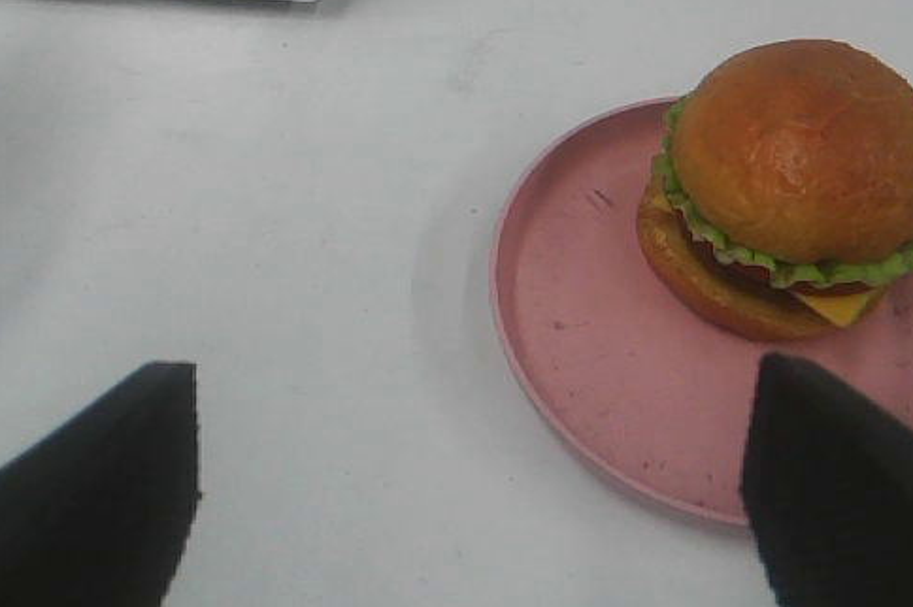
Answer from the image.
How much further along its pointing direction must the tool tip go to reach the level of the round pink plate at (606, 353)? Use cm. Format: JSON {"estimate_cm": 24.2}
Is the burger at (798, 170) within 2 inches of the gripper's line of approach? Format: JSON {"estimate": false}
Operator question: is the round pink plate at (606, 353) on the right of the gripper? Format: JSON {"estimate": true}
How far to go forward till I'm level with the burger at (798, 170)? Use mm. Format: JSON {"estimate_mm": 220}
